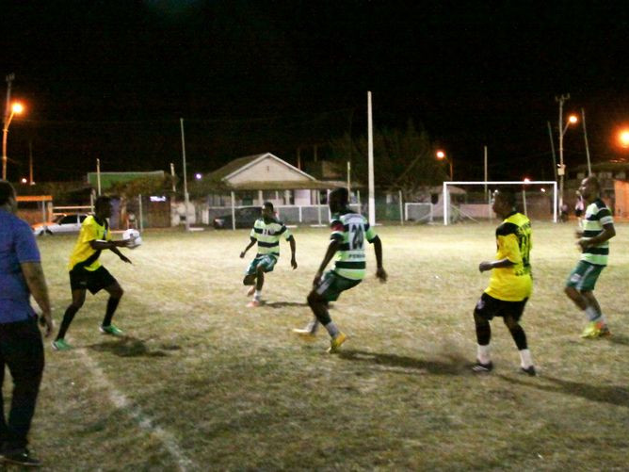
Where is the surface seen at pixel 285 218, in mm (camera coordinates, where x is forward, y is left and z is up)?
(47291, 2025, 1260)

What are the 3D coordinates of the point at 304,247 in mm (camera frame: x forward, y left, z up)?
(25247, 373, -425)

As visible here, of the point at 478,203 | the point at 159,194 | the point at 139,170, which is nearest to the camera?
the point at 159,194

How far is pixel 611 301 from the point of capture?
36.3ft

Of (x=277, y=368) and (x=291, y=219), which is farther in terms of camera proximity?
(x=291, y=219)

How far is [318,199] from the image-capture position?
52415mm

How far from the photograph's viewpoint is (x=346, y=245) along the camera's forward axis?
737cm

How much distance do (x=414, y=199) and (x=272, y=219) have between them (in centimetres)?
5101

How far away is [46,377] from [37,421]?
1.50 metres

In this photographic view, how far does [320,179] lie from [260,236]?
55.1 meters

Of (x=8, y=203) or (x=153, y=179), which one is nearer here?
(x=8, y=203)

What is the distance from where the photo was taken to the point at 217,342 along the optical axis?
8.31m

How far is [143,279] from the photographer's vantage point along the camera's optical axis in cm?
1558

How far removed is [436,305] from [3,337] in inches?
304

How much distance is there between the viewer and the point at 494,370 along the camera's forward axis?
6.69m

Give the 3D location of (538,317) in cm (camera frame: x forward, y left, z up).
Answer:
(970, -321, -118)

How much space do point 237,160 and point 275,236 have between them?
52.7m

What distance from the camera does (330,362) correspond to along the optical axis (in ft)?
23.6

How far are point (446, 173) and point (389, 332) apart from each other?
187 feet

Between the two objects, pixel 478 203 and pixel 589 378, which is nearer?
pixel 589 378

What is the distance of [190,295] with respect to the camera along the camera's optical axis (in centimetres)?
1260

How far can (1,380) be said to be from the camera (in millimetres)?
4544

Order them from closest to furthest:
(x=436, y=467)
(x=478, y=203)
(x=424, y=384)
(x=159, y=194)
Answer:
1. (x=436, y=467)
2. (x=424, y=384)
3. (x=159, y=194)
4. (x=478, y=203)
